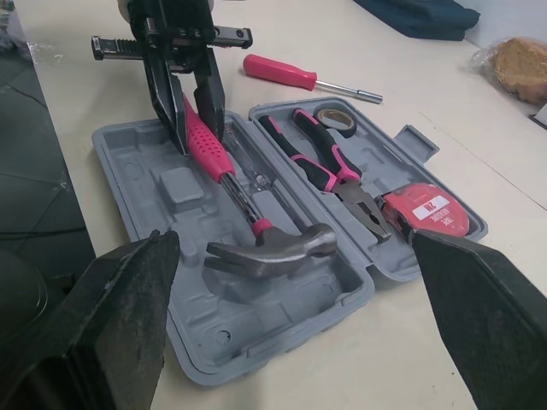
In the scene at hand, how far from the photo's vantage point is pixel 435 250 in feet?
0.281

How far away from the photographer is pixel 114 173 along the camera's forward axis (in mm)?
215

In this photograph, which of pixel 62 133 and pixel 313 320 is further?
pixel 62 133

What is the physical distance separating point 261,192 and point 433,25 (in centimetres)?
59.1

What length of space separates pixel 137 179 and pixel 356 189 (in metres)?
0.163

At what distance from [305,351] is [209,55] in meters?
0.211

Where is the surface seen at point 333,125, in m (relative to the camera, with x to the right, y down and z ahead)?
(0.058, -0.082, 0.329)

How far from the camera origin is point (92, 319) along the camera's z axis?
55 mm

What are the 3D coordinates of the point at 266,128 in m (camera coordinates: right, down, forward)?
(-0.007, -0.072, 0.299)

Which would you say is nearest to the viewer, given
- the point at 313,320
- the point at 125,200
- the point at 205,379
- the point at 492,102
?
the point at 205,379

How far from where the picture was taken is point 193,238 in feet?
0.678

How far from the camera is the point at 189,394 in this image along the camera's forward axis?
0.516 ft

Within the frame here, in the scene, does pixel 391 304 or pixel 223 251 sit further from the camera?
pixel 391 304

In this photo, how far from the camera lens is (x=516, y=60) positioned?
51.2 centimetres

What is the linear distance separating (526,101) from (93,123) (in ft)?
1.992

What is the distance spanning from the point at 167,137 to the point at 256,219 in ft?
0.384

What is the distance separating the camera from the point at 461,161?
360 mm

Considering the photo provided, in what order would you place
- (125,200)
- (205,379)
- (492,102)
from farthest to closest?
(492,102) → (125,200) → (205,379)

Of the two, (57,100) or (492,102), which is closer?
(57,100)

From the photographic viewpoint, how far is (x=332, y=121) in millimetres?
338

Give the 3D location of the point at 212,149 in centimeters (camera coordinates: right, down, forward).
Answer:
(-4.3, -4.1, 23.1)

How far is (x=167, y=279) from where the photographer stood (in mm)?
89

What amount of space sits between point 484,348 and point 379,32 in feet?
2.186
